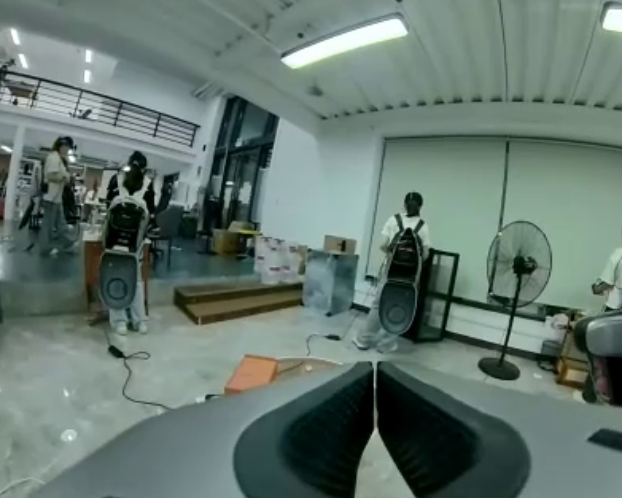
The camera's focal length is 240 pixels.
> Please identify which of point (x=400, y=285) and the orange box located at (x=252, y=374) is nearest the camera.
the orange box located at (x=252, y=374)
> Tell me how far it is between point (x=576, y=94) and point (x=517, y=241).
1.79 metres
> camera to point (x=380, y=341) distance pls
2.19 metres
